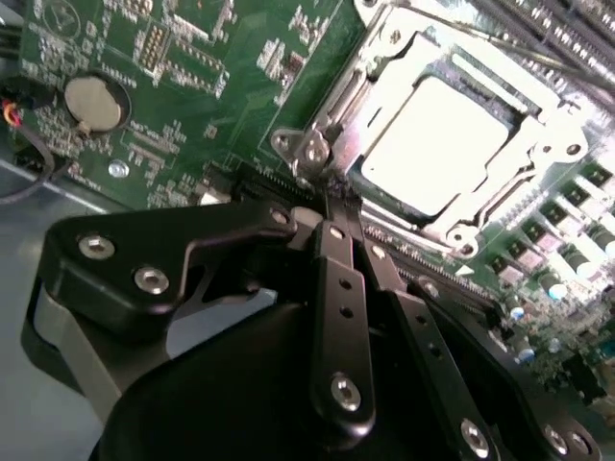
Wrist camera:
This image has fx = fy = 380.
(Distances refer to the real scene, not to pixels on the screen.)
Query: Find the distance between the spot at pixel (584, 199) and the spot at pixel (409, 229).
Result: 6.7 centimetres
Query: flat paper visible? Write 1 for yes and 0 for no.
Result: 0
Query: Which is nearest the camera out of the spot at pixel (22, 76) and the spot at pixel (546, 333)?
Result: the spot at pixel (22, 76)
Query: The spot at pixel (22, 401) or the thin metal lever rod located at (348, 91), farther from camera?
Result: the spot at pixel (22, 401)
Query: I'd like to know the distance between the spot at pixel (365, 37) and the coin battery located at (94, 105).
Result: 9.8 centimetres
